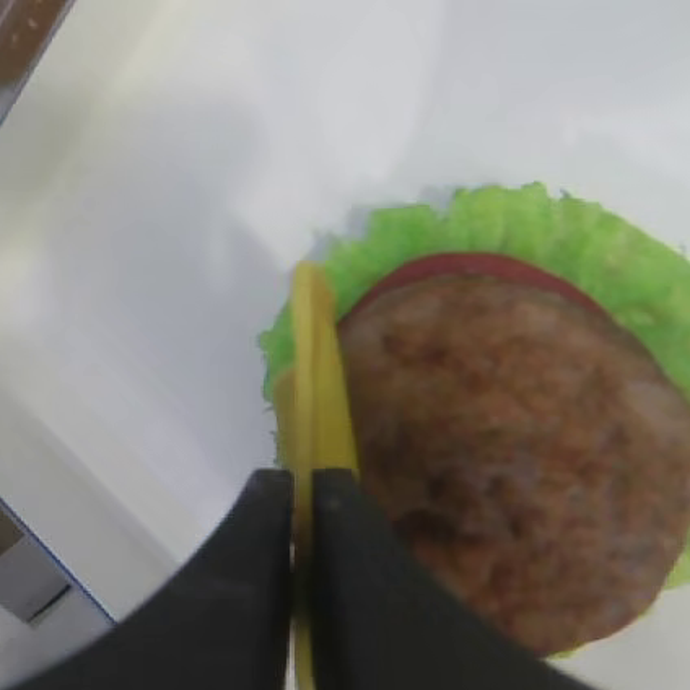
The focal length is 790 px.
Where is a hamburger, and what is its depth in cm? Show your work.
Location: (547, 373)
Opposite edges: (513, 188), (593, 640)
Size in pixels = sqrt((593 - 513)^2 + (640 - 188)^2) = 459 px
Actual size: about 10.4 cm
Distance from the camera = focal length * actual size / size in pixels = 790 * 10.4 / 459 = 17.9 cm
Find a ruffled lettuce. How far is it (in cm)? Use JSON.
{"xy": [641, 280], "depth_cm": 18.1}
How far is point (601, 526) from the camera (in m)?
0.172
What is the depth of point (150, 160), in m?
0.247
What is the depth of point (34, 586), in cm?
69.0
